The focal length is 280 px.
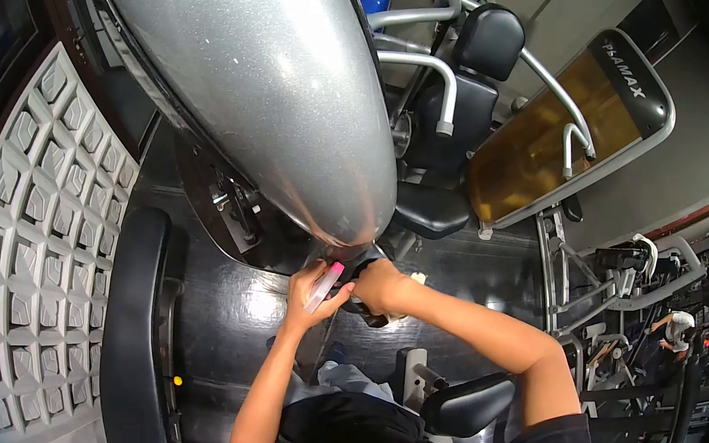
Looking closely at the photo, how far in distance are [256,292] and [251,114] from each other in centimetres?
131.8

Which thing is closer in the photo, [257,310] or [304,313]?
[304,313]

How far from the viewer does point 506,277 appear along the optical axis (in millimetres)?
1745

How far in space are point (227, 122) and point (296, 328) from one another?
356 millimetres

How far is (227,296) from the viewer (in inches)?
48.66

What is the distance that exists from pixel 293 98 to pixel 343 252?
0.320 meters

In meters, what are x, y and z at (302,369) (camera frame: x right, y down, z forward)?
(-0.260, 0.740, 1.226)

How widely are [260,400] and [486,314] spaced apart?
34.2 cm

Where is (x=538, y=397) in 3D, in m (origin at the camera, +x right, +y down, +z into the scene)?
(0.208, 0.201, 0.214)

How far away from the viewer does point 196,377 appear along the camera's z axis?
1.053 meters

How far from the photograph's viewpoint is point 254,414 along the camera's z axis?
319 millimetres

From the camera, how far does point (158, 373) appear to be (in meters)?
0.683

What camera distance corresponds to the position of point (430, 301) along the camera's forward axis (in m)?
0.331

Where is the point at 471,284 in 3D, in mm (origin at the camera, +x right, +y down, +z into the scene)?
(750, 404, 1642)

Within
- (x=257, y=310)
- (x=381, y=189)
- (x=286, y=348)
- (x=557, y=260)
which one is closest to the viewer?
(x=381, y=189)

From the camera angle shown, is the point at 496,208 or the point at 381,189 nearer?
the point at 381,189

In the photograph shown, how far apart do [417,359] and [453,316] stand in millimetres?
1164

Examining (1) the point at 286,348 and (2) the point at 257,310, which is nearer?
(1) the point at 286,348

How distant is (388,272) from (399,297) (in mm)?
55

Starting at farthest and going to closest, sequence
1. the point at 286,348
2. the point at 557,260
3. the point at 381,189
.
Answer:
the point at 557,260
the point at 286,348
the point at 381,189

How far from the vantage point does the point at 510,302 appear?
67.48 inches

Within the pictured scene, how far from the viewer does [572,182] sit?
1023 millimetres

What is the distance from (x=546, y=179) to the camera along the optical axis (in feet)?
4.742
